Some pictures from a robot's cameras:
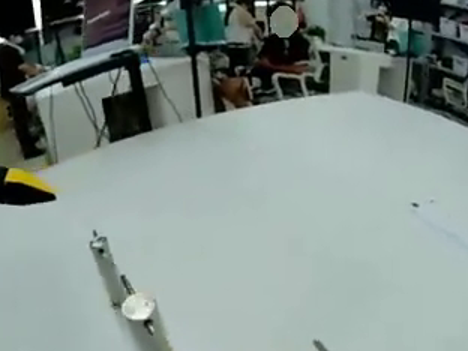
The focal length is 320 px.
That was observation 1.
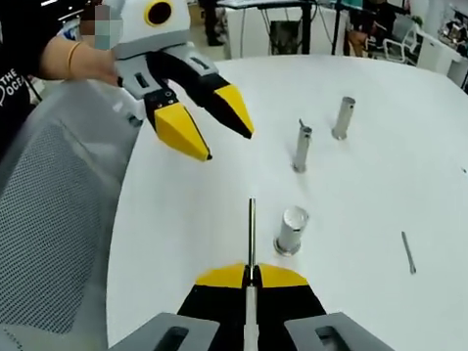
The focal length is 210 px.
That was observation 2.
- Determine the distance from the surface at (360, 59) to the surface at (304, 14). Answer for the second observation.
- Approximately 0.30 meters.
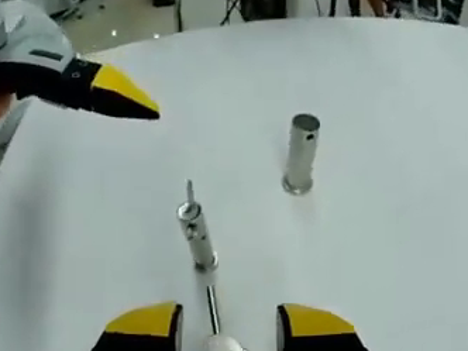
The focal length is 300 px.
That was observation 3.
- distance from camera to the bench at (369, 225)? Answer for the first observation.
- Roughly 0.32 meters from the viewpoint.
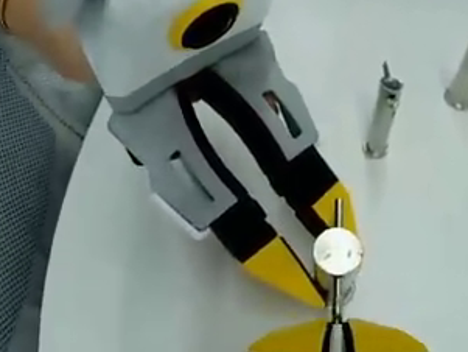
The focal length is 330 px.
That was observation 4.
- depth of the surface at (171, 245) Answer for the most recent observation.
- It's about 0.20 meters away.
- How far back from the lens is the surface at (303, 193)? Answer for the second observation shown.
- 0.23 meters, roughly.
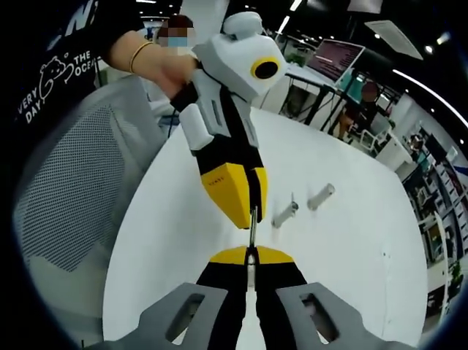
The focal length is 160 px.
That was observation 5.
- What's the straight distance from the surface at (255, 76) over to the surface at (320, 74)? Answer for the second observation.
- Around 0.16 meters, point to point.
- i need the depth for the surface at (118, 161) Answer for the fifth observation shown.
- Looks like 0.21 meters.
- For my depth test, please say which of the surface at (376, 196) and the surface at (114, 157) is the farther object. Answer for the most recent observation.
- The surface at (376, 196) is deeper.
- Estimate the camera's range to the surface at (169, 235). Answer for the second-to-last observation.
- Its depth is about 0.21 meters.
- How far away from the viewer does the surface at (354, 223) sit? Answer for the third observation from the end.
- It's 0.21 meters away.
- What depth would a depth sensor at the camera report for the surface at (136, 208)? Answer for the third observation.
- Roughly 0.24 meters from the viewpoint.
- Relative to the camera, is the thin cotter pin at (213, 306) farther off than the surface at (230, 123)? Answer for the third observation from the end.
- no
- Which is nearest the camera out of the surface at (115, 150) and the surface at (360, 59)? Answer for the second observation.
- The surface at (115, 150), it seems.
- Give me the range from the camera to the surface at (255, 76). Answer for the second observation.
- 0.42 meters from the camera.
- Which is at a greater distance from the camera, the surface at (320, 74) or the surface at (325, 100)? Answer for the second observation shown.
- Looks like the surface at (320, 74).
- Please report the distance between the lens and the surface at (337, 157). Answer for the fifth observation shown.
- I'd estimate 0.45 meters.
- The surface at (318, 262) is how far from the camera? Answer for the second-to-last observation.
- 0.12 meters, roughly.
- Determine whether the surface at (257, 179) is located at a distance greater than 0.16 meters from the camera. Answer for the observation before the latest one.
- yes
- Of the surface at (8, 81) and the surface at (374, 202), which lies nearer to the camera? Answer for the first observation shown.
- The surface at (374, 202).
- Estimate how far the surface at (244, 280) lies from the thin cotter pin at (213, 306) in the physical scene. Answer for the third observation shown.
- It's about 0.03 meters.
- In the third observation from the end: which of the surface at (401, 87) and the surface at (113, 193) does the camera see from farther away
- The surface at (401, 87) is the farther one.
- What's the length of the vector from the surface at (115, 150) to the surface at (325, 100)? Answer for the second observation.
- Straight line: 0.38 meters.
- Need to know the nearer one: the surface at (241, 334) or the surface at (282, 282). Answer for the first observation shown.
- Pretty sure it's the surface at (241, 334).
